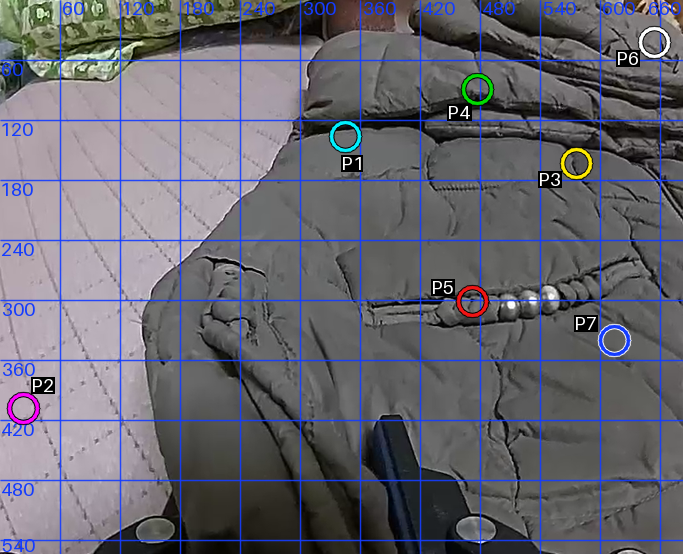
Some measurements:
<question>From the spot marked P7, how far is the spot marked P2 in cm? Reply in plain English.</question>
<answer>approx 25.8 cm</answer>
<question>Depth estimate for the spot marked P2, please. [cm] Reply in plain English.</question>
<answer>It's roughly 20.6 cm from the lens.</answer>
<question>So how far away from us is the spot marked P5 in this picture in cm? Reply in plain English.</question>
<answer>Depth: 20.4 cm.</answer>
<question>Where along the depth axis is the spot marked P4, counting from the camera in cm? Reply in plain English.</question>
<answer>Close to 32.4 cm.</answer>
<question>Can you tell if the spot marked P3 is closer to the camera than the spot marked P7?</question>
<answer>No</answer>
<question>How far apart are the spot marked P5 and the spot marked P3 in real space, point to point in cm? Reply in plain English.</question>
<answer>Straight line: 16.5 cm.</answer>
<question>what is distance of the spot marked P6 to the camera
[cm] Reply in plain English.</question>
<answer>About 36.2 cm from the camera.</answer>
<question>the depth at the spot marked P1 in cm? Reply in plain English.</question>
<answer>Around 33.4 cm.</answer>
